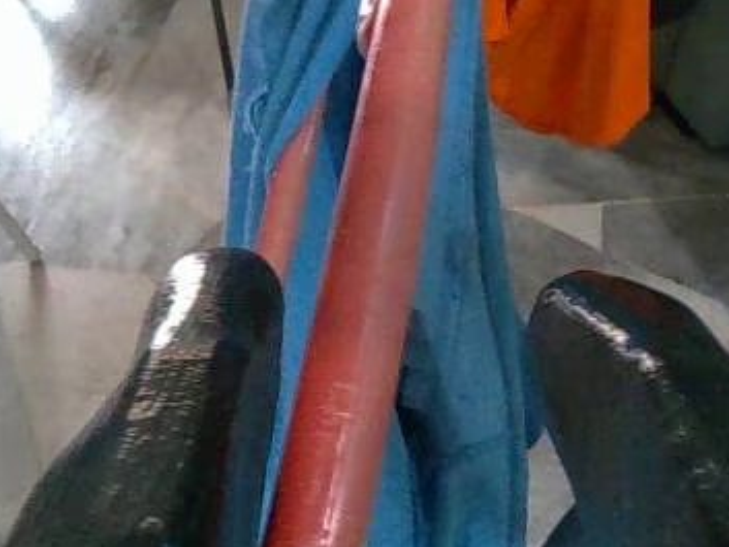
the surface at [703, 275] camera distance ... 113 cm
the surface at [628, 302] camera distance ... 9 cm
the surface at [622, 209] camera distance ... 122 cm
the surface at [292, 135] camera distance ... 17 cm
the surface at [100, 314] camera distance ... 111 cm
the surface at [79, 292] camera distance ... 114 cm
